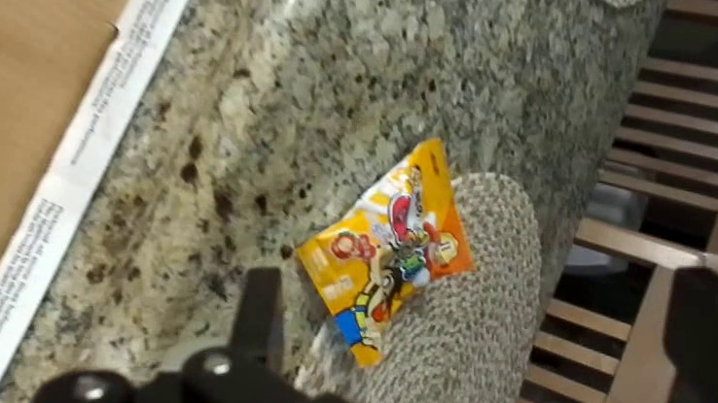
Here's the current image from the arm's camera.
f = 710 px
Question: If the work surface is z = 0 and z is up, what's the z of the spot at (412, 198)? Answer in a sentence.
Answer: The spot at (412, 198) is 2 centimeters above the work surface.

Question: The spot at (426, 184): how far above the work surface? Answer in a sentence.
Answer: Relative to the work surface, the height of the spot at (426, 184) is 2 centimeters.

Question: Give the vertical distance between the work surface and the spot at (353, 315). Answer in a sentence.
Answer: The spot at (353, 315) is 2 centimeters above the work surface.

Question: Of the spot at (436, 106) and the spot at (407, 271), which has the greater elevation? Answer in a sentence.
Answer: Of the spot at (436, 106) and the spot at (407, 271), the spot at (407, 271) is higher.

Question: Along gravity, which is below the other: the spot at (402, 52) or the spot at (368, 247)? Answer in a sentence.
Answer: The one that's lower is the spot at (402, 52).

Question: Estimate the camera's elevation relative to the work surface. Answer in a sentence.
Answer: The camera is 22 centimeters above the work surface.

